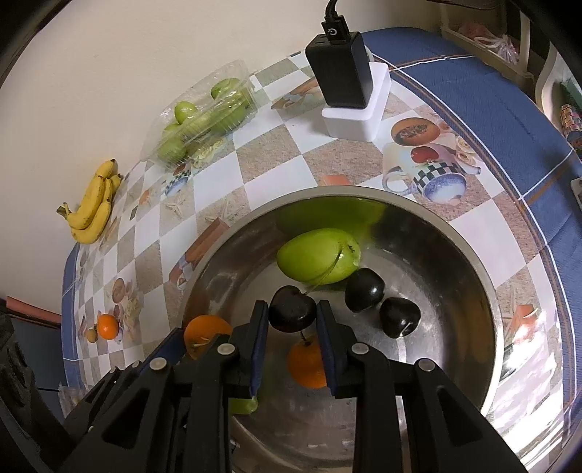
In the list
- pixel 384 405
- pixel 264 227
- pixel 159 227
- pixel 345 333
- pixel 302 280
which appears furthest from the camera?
pixel 159 227

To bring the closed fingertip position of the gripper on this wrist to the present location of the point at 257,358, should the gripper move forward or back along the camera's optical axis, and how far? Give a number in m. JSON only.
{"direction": "back", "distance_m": 0.051}

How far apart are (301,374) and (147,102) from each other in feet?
1.560

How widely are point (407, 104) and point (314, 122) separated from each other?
0.107 metres

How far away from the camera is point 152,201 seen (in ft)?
0.949

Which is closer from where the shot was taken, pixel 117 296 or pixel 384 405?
pixel 384 405

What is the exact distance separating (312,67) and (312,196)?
0.354 ft

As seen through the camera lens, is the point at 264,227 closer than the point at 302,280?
No

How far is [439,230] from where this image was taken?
11.0 cm

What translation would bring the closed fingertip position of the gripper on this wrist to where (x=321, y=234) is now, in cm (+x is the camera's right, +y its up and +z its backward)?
(1.8, 4.6, -0.9)

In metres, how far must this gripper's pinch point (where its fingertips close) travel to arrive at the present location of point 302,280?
0.024

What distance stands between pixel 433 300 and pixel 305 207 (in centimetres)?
11.0

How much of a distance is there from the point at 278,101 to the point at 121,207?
0.357 metres

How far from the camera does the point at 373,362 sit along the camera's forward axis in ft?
0.227

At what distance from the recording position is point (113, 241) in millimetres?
318

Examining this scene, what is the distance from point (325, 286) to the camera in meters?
0.159

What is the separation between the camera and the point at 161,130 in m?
0.283

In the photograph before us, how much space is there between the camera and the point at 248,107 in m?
0.242

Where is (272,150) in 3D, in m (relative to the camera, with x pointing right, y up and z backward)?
(-0.018, 0.107, -0.221)

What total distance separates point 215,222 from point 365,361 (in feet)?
0.641

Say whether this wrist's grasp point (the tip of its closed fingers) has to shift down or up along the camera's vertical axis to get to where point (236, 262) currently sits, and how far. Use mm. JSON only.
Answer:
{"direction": "up", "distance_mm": 27}

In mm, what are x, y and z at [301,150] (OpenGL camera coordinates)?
(11, 101, -208)

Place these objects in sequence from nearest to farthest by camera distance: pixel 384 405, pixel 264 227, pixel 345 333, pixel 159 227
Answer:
1. pixel 384 405
2. pixel 345 333
3. pixel 264 227
4. pixel 159 227

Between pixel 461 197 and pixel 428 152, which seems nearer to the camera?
pixel 461 197

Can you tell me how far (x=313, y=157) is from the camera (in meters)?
0.199

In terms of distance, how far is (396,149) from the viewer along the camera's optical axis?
16.9 cm

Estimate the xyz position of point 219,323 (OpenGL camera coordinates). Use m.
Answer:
(-0.048, -0.050, -0.141)
